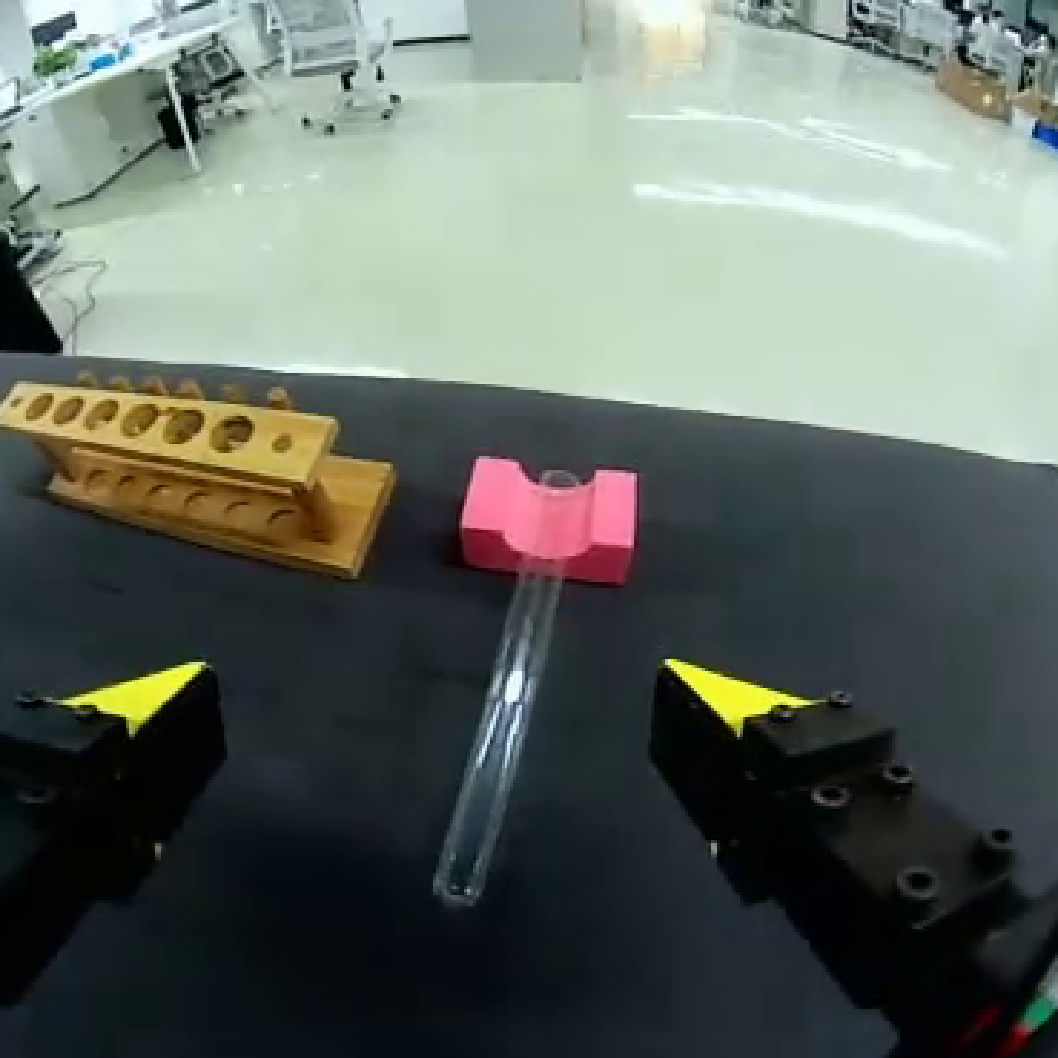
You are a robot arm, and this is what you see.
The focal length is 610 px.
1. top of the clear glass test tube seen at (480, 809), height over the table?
0.026 metres
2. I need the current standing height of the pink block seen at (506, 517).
0.039 metres
